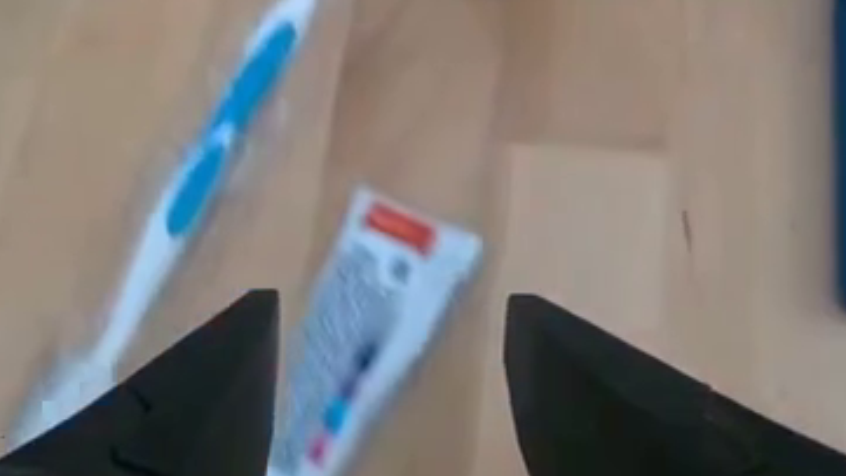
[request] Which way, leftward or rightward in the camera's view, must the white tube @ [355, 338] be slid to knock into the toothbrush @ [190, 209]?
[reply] leftward
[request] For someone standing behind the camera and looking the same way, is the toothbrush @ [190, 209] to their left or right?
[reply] left
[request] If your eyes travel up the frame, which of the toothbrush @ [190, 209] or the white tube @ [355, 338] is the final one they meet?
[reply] the toothbrush
